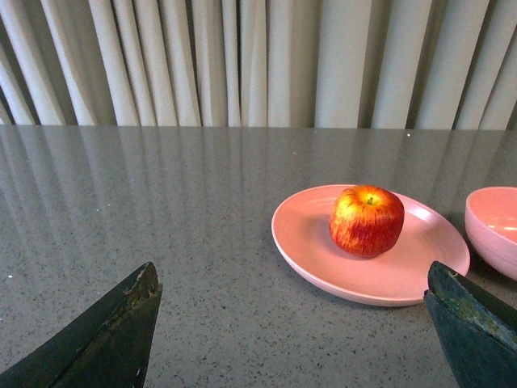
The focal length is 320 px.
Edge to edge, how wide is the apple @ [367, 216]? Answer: Around 6.8 centimetres, I'd say.
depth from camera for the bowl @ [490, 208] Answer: Estimated at 36.3 centimetres.
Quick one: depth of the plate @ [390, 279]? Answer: I'd estimate 30.2 centimetres.
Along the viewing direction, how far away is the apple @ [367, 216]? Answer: It's about 29.5 centimetres away.
